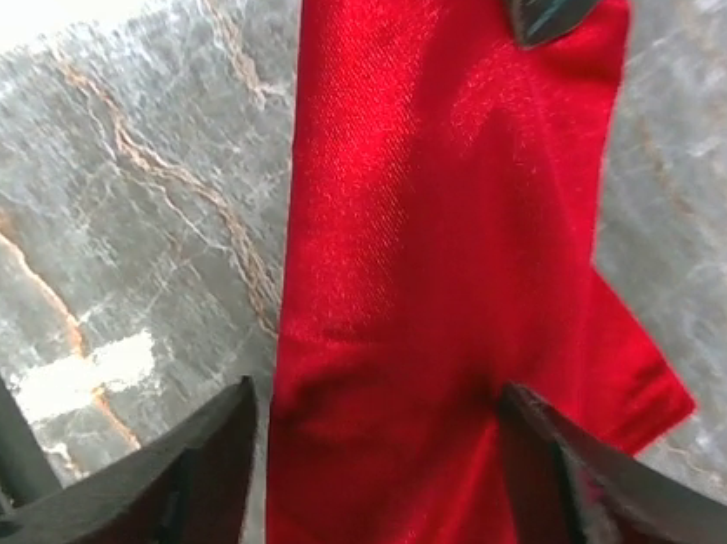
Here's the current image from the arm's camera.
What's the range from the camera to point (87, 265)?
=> The camera is 0.147 m from point (87, 265).
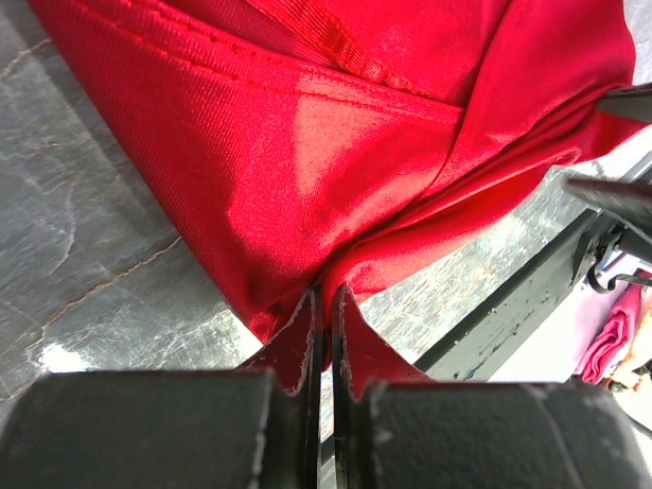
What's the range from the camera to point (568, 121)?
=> The camera is 0.198 m from point (568, 121).
